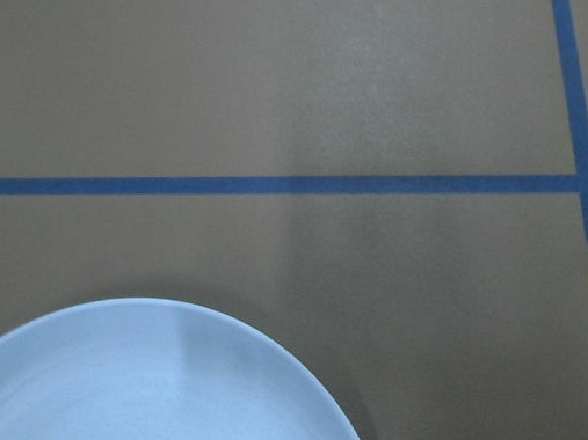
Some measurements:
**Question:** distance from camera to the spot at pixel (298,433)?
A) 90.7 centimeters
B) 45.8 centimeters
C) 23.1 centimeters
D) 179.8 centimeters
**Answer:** C

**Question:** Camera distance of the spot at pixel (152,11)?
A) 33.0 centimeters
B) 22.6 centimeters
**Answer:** A

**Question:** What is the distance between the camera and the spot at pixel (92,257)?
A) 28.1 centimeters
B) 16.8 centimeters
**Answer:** A

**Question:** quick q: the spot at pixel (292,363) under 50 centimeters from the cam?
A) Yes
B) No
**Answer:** A

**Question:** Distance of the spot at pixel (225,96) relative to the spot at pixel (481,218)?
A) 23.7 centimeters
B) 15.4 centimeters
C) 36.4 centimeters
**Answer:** B

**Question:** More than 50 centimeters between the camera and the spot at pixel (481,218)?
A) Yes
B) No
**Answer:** B

